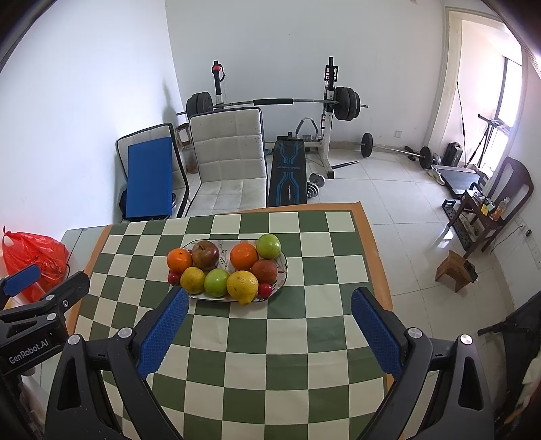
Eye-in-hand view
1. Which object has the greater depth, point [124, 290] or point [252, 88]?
point [252, 88]
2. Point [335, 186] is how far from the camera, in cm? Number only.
177.5
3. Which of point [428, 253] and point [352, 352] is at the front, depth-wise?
point [352, 352]
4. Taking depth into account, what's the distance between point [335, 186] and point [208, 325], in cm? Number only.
166.6
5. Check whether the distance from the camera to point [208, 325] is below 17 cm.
No
